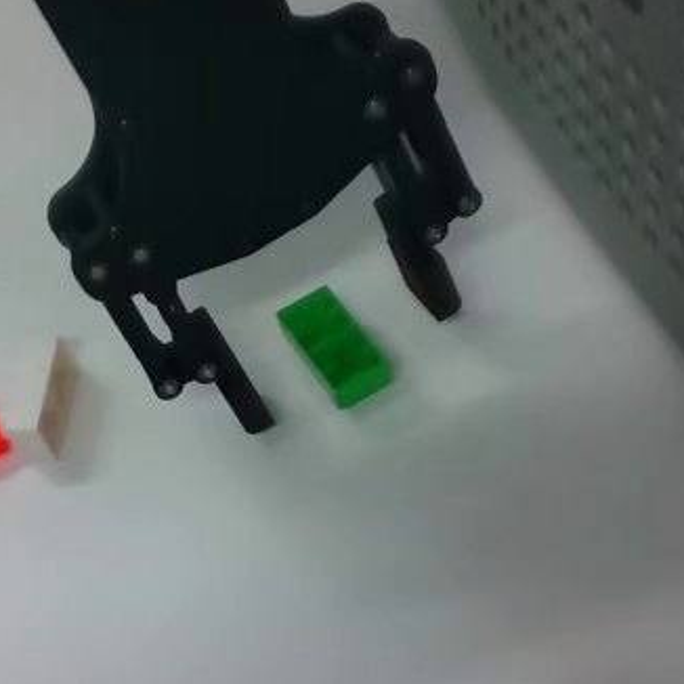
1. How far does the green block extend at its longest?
around 1.3 in
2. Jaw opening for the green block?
My estimate is 0.6 in.
